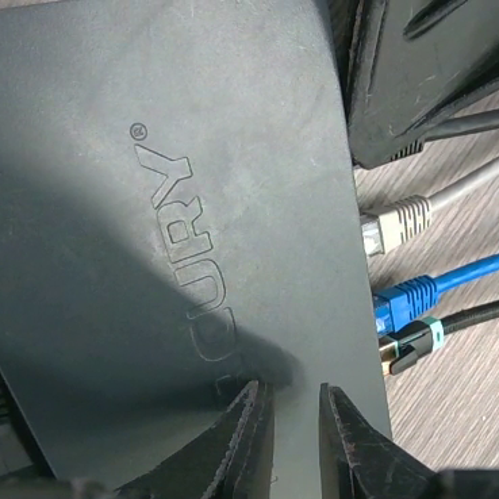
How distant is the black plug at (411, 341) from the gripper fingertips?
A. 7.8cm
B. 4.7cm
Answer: B
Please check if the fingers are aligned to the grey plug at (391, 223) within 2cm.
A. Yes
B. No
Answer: B
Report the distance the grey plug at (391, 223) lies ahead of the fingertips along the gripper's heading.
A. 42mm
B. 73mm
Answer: A
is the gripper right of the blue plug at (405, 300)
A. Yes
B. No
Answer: B
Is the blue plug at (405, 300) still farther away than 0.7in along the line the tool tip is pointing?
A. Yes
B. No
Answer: A
